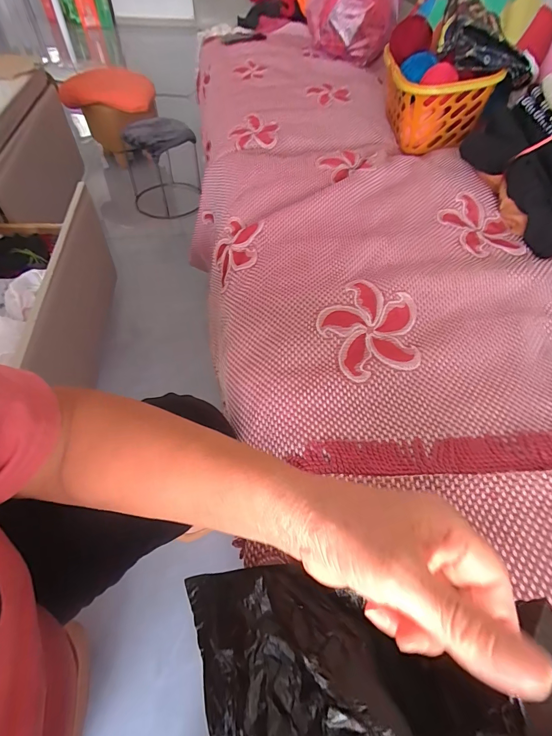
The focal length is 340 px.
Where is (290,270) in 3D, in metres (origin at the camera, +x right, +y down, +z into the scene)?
(0.022, -0.145, 0.507)

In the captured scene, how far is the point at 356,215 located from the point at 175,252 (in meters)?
0.887

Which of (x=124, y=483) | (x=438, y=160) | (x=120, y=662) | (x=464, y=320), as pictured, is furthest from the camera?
(x=438, y=160)

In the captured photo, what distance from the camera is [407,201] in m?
0.598

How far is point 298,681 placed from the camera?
0.251 m

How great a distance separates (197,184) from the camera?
1.552 m

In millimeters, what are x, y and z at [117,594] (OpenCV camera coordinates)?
(-286, 410, 612)

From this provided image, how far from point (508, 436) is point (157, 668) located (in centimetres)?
66.2

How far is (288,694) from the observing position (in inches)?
9.72

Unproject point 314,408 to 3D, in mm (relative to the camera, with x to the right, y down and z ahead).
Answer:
(43, 45, 375)

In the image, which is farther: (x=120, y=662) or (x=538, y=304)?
(x=120, y=662)

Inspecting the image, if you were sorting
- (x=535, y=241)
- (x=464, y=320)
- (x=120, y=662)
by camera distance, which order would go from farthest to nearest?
1. (x=120, y=662)
2. (x=535, y=241)
3. (x=464, y=320)

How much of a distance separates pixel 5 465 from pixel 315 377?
290 millimetres

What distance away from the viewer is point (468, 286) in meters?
0.461

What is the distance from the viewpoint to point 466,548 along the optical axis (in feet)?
0.562

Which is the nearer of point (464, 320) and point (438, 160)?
point (464, 320)

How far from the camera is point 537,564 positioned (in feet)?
0.884

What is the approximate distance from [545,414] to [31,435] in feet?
1.489

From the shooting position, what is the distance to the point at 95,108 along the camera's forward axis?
157.5cm

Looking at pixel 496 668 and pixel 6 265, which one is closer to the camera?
pixel 496 668

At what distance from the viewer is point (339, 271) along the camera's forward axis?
49.1 centimetres

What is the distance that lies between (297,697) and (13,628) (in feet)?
0.658

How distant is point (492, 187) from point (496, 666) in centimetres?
71.7
